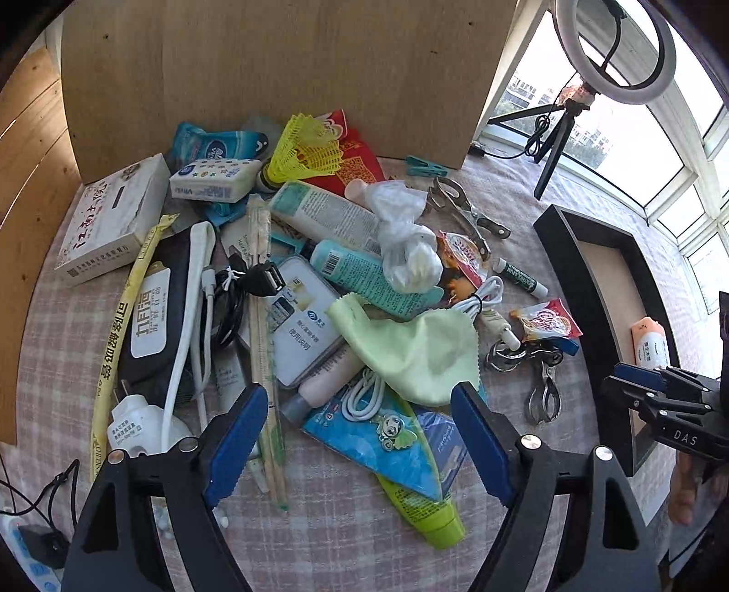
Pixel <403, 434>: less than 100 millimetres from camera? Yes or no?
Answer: no
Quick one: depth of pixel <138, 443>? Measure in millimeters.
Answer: 101 millimetres
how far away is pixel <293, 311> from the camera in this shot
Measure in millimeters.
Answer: 176 millimetres
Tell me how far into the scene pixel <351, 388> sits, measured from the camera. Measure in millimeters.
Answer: 180 millimetres
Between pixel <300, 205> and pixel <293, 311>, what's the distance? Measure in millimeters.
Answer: 83 millimetres
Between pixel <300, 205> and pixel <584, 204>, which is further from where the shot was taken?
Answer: pixel <584, 204>
